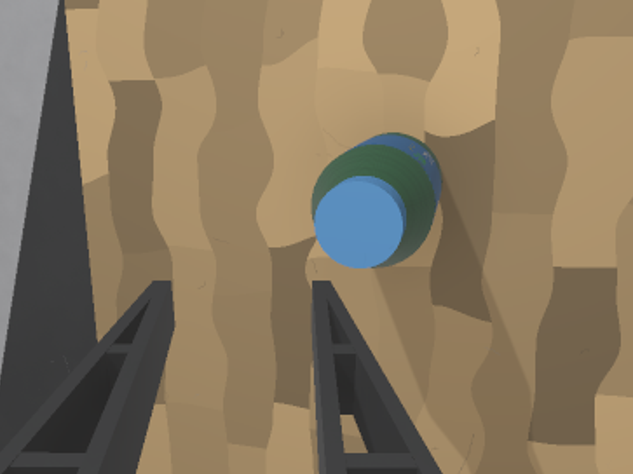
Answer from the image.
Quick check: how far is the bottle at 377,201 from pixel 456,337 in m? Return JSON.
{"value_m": 0.132}
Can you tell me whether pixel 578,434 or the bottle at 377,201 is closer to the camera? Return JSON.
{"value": "bottle at 377,201"}
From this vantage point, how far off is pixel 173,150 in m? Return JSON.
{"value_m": 0.333}
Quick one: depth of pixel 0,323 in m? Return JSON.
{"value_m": 1.503}
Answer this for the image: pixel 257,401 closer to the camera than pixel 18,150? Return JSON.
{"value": true}
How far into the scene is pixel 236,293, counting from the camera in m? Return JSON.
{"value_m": 0.344}
